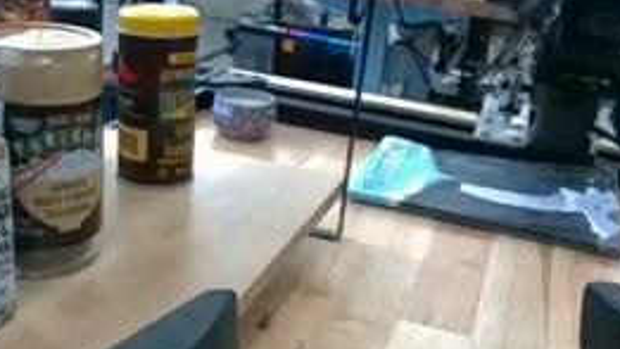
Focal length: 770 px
- Range to pixel 62,210?
- Estimated at 0.369 m.
- Range to pixel 488,167?
- Estimated at 0.722 m.
- Range to pixel 476,143?
- Estimated at 0.762 m.
